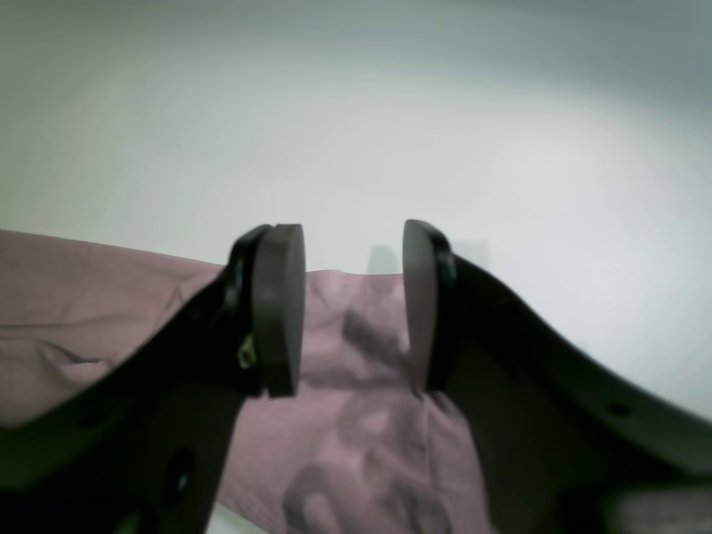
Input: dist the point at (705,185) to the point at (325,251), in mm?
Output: 272
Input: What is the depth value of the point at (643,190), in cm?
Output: 28.6
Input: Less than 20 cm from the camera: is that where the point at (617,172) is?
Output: No
